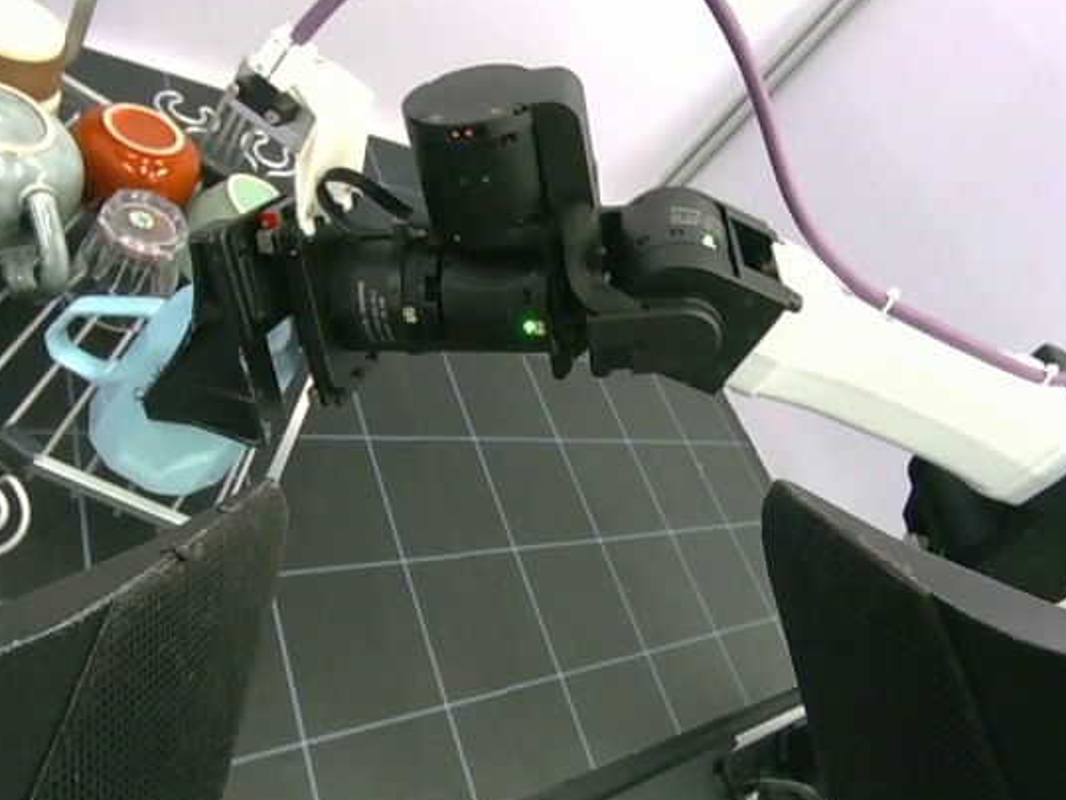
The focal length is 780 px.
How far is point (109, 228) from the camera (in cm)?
44.8
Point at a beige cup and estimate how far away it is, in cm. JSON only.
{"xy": [220, 204], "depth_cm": 53.2}
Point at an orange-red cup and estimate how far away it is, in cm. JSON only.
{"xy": [133, 147], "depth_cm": 50.6}
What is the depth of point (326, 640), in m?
0.50
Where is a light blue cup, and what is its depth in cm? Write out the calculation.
Position in the image: (164, 457)
Edge pixels: (112, 296), (177, 495)
Span in pixels = sqrt((177 - 112)^2 + (495 - 296)^2) = 209 px
Physical span ≈ 11.1 cm
Depth = focal length * physical span / span in pixels = 780 * 11.1 / 209 = 41.4 cm
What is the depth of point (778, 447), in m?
1.01
